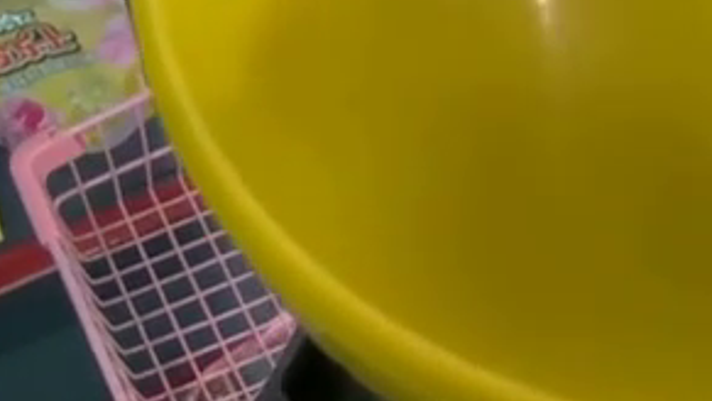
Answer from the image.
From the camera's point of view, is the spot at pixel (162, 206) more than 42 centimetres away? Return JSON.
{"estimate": true}
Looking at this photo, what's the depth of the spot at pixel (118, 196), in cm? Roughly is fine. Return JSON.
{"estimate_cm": 80}
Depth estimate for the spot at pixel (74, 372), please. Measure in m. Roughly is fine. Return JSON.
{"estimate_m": 1.14}
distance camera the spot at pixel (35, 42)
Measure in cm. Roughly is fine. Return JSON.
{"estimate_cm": 72}
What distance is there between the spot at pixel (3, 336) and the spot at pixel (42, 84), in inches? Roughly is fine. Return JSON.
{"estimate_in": 21}
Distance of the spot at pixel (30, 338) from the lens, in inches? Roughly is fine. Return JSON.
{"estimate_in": 45}
